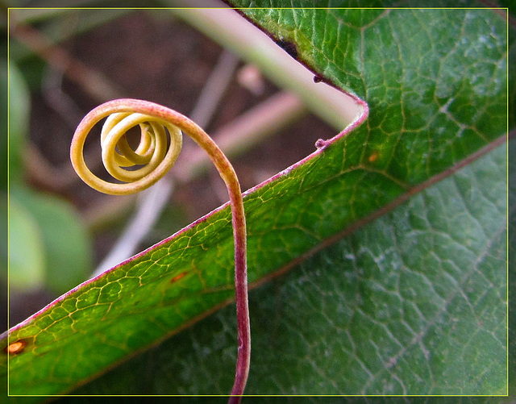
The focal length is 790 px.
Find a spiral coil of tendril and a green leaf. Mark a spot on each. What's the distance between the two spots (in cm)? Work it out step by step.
Spiral coil of tendril: at (155, 169), depth ≈ 6.5 cm
Green leaf: at (364, 308), depth ≈ 7.4 cm
Gap in the image plane ≈ 2.3 cm
Depth gap = 7.4 - 6.5 = 0.9 cm
Total distance = √(gap in the image plane² + depth gap²) = √(2.3² + 0.9²) = 2.5 cm
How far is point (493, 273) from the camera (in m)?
0.073
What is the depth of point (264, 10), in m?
0.065
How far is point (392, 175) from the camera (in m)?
0.074
